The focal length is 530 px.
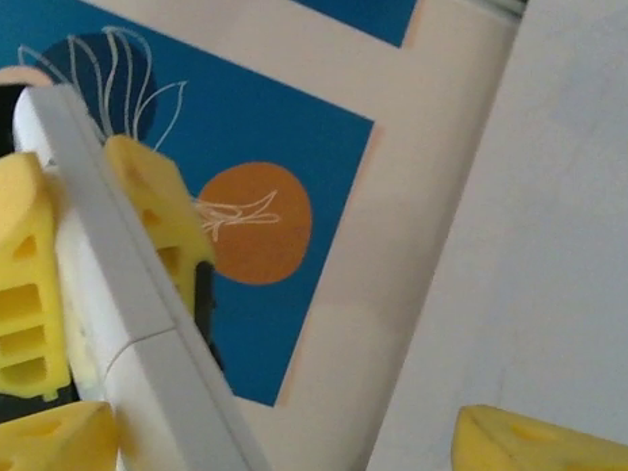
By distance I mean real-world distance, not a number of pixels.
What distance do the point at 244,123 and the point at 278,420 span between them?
40.1 centimetres

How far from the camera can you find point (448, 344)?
61.5 cm

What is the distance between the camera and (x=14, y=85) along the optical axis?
0.19 meters

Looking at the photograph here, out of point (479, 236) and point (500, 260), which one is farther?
point (479, 236)

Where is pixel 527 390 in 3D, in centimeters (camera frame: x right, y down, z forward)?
(18.5, 13.5, 47.4)

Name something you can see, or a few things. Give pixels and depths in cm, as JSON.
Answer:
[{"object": "remote control", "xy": [152, 375], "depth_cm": 8.7}]

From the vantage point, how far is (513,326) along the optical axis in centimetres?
52.0

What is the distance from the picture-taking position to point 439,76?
76.8 cm

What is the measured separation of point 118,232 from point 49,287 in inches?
1.10

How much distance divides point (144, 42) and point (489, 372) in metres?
0.56

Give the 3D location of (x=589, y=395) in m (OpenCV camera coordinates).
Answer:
(0.206, 0.121, 0.411)

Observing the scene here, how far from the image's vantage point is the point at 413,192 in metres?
0.76

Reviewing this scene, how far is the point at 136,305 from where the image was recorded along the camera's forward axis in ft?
0.31

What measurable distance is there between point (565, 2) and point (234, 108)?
41.9 cm

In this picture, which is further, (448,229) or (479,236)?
(448,229)

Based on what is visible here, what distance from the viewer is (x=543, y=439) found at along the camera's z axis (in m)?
0.08

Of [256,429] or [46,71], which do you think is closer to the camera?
[46,71]

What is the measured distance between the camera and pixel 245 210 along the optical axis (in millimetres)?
703
